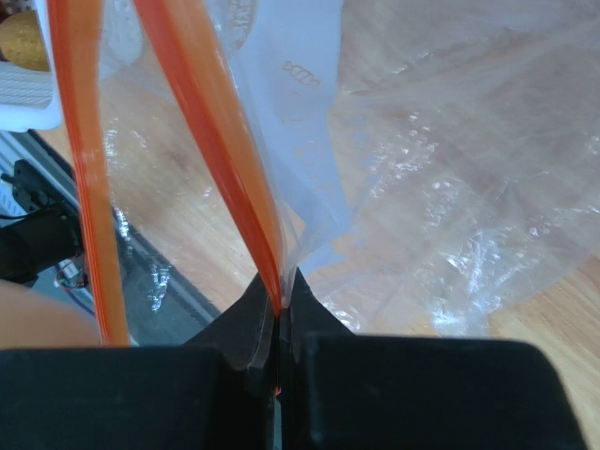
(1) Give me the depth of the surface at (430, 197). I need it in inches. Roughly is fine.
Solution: Somewhere near 10 in.
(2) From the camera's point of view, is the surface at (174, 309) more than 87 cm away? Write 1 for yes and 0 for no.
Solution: 0
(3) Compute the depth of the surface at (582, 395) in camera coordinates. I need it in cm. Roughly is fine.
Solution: The depth is 27 cm.
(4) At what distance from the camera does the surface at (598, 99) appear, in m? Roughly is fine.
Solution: Roughly 0.21 m from the viewpoint.
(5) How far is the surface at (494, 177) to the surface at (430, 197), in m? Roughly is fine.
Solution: They're about 0.04 m apart.
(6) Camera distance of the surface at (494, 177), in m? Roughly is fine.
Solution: Looks like 0.24 m.
